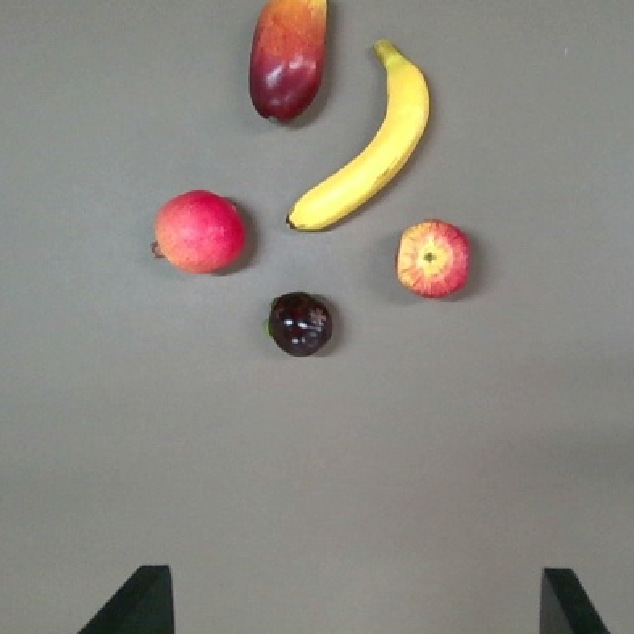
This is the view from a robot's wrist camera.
Query: Quick sanity check: is the dark purple fruit at pixel (299,323) closer than 20cm to the end effector tips?
Result: No.
